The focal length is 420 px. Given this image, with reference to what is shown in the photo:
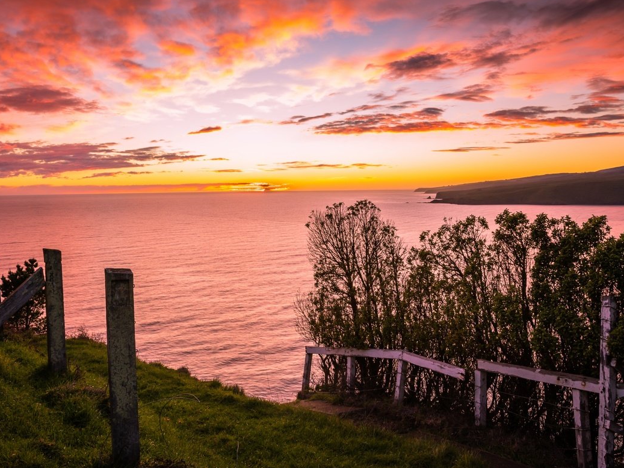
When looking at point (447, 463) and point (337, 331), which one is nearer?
point (447, 463)

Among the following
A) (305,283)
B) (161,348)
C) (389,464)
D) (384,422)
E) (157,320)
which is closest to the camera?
(389,464)

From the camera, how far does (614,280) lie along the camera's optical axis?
31.8 ft

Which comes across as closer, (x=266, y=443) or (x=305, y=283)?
(x=266, y=443)

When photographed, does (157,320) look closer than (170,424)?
No

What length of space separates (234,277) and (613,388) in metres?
54.0

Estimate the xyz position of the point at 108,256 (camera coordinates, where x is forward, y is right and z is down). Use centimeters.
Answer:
(7401, -3604, 403)

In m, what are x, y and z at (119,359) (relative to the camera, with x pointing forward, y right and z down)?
(5.43, -2.48, 1.62)

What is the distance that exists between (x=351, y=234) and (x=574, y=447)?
499 inches

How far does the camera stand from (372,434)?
31.7ft

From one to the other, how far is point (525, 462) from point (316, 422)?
4681 mm

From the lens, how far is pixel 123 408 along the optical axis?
550 cm

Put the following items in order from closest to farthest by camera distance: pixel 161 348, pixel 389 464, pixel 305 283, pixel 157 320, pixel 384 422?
1. pixel 389 464
2. pixel 384 422
3. pixel 161 348
4. pixel 157 320
5. pixel 305 283

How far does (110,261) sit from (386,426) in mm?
67357

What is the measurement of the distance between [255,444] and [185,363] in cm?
2353

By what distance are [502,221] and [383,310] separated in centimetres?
603

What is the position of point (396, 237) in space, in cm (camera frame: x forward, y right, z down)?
(1912, 380, 16)

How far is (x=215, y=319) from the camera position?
136 feet

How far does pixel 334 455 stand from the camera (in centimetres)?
843

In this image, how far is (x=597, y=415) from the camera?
10130 millimetres

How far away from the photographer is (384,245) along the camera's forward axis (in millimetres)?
19415

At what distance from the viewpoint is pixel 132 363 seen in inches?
219

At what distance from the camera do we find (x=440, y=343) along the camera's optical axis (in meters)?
14.4
